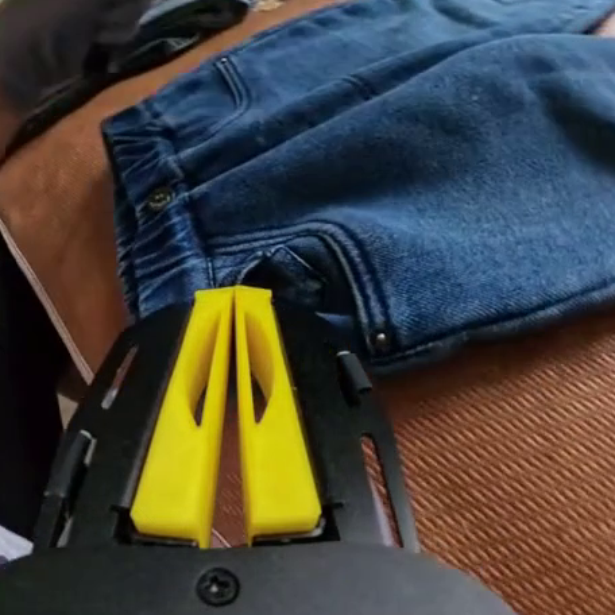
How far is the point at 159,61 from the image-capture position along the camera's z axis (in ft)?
1.864

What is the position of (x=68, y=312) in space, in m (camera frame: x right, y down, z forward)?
(-0.291, 0.006, 0.403)

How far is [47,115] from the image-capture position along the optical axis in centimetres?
59.1

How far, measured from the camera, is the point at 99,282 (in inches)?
15.49

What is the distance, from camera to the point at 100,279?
0.393m

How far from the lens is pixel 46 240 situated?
466mm

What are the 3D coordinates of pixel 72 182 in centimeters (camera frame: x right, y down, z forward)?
(-35.1, -19.2, 48.2)

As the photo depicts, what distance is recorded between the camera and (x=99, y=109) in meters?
0.545

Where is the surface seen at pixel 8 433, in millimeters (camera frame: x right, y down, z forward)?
(-473, 209, 466)

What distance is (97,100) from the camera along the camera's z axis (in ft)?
1.857

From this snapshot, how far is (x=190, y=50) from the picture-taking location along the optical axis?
564mm

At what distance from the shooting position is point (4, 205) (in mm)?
558
